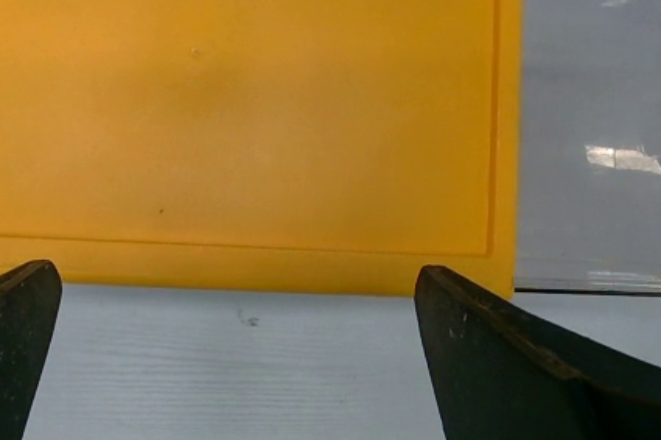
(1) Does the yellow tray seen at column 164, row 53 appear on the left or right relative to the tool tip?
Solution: Left
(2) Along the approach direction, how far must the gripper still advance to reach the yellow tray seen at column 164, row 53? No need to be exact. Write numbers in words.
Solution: Ninety-two millimetres
